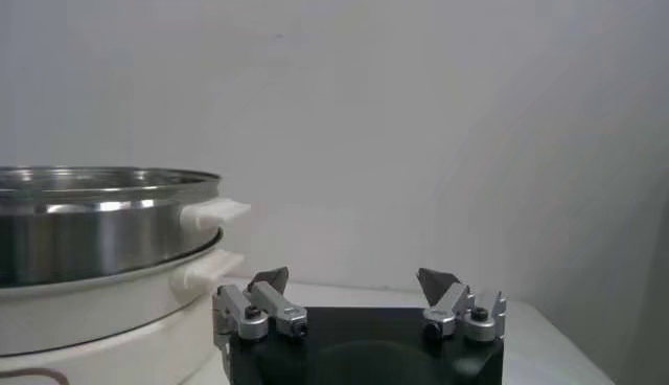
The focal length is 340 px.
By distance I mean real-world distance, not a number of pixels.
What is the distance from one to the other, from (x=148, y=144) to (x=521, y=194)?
71.2 centimetres

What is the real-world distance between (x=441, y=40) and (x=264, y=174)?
39.5 cm

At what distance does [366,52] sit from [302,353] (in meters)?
0.562

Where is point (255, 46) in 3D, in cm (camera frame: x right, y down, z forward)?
(-15.3, -27.3, 63.1)

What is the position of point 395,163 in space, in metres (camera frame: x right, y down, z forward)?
(0.103, -0.055, 0.618)

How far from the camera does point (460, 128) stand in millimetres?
595

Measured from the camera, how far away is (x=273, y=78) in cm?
63.3

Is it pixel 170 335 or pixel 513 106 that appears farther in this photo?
pixel 513 106

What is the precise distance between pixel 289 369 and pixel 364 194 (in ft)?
1.686

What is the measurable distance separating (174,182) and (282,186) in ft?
0.666

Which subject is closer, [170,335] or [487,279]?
[170,335]

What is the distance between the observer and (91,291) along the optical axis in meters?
0.281

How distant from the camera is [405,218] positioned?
2.065 ft

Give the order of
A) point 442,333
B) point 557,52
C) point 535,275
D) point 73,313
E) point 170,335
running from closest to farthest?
1. point 442,333
2. point 73,313
3. point 170,335
4. point 557,52
5. point 535,275

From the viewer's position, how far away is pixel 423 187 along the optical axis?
617 millimetres

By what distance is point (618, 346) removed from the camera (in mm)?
613

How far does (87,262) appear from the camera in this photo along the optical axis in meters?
0.275

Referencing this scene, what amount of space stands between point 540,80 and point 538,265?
0.321 meters

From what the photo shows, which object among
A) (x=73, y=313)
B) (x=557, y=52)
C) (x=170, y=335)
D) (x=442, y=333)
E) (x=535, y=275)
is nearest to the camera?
(x=442, y=333)

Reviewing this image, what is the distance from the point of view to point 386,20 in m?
0.589

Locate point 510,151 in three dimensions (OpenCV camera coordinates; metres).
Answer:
(0.298, -0.074, 0.589)

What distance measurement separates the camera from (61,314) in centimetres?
27.4

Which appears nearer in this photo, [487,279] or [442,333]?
[442,333]
